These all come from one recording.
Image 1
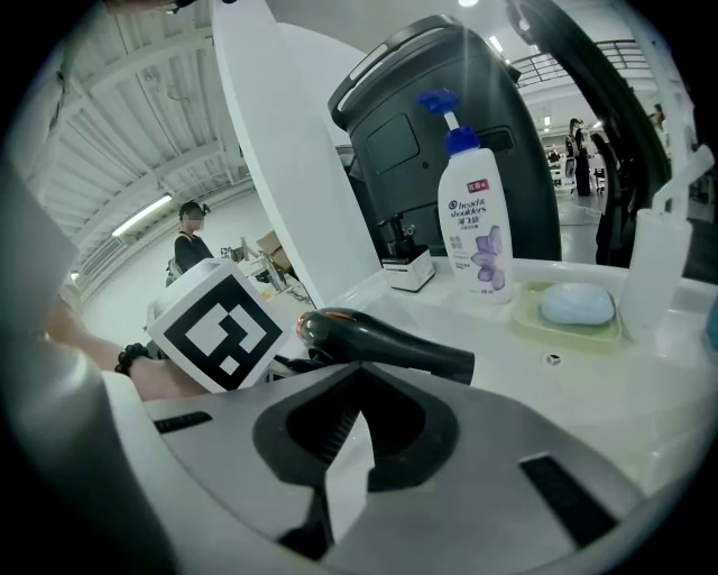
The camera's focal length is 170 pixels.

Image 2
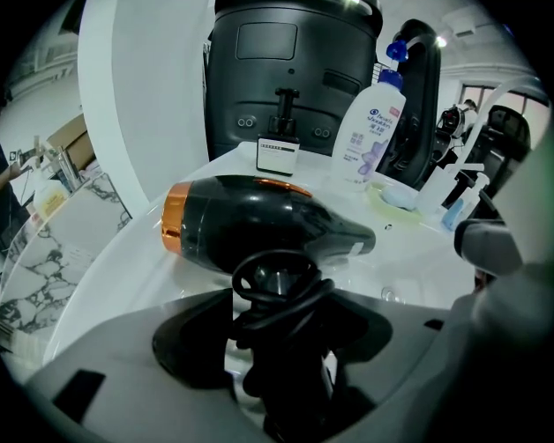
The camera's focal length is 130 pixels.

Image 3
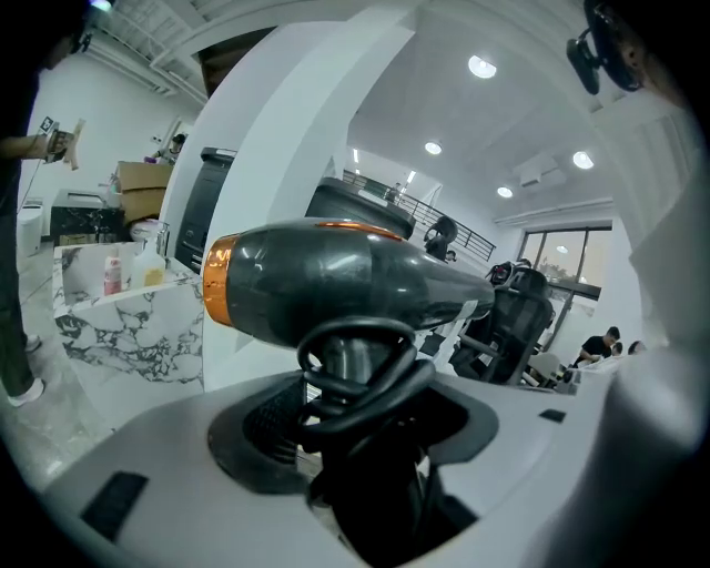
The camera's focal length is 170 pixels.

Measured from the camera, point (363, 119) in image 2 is 15 centimeters away.
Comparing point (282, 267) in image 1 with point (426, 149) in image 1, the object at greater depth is point (282, 267) in image 1.
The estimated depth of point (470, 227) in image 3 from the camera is 552 centimeters.
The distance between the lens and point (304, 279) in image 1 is 53 centimeters.
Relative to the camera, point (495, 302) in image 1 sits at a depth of 19 centimeters.
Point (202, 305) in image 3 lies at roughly 48 centimeters from the camera.
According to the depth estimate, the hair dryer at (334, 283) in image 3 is 8 centimeters from the camera.
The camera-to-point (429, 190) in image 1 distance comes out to 40 centimeters.
